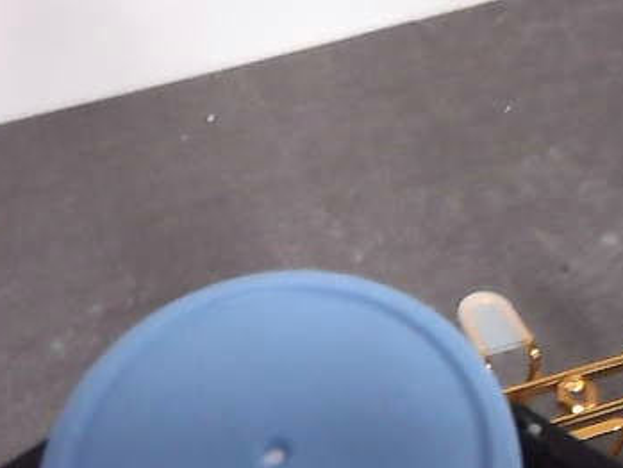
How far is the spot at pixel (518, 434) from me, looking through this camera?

Approx. 11.9 cm.

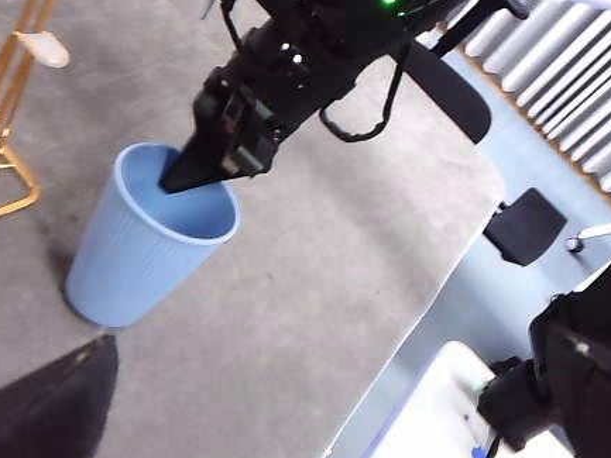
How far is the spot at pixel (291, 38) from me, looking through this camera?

Approx. 35.0 cm.

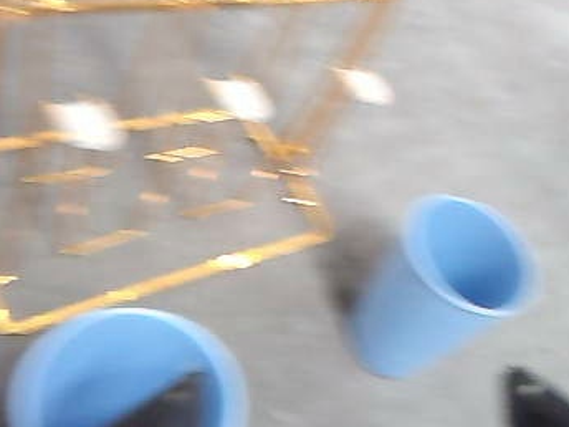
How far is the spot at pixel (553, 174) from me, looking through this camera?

Approx. 69.3 cm.

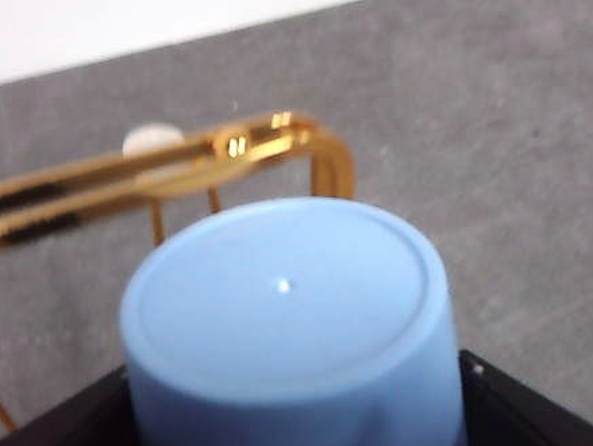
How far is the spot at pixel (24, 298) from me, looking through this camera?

Approx. 35.7 cm.

